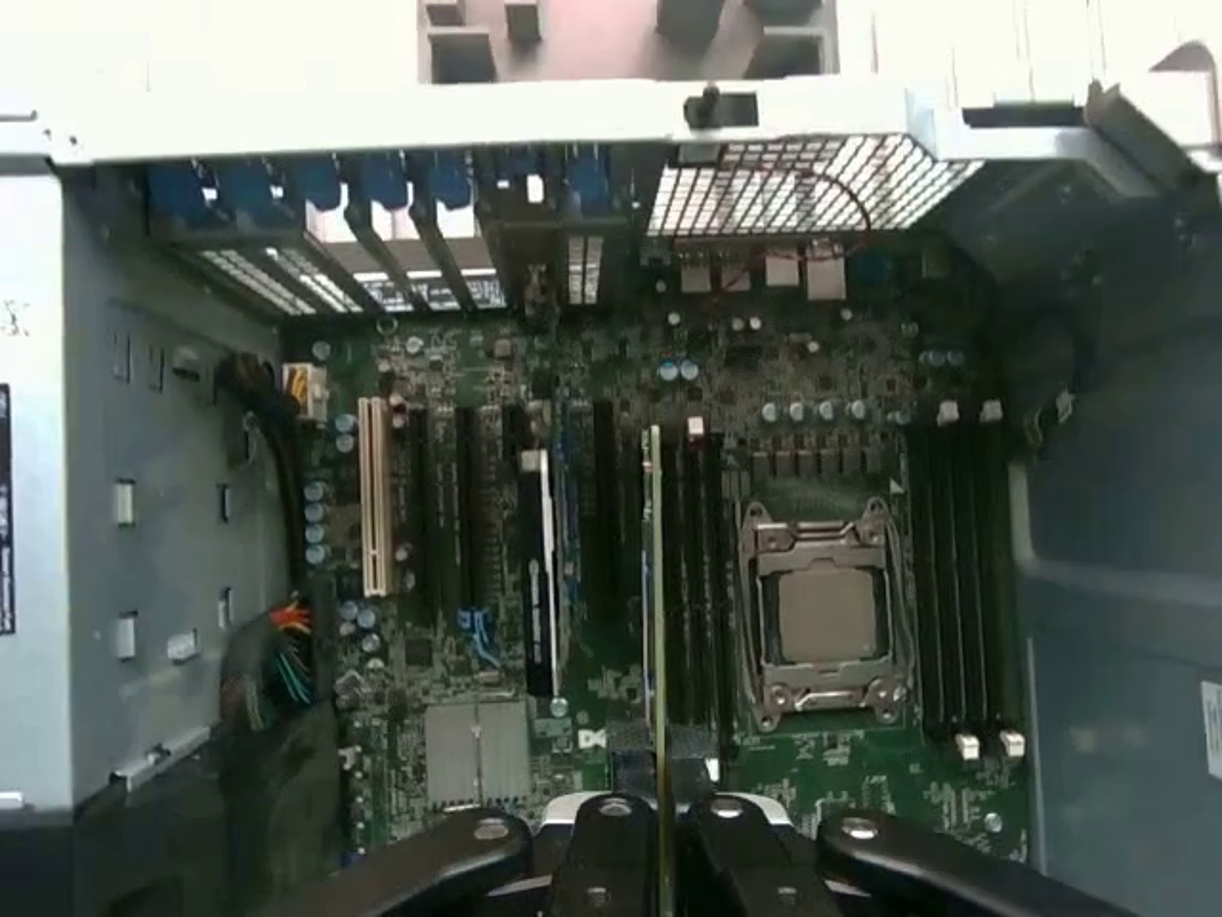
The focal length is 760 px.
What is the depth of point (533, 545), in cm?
27.2
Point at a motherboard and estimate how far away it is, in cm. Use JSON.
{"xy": [715, 505], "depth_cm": 34.3}
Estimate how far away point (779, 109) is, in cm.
20.0
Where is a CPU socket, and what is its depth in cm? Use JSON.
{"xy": [825, 644], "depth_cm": 33.7}
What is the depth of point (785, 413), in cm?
34.8
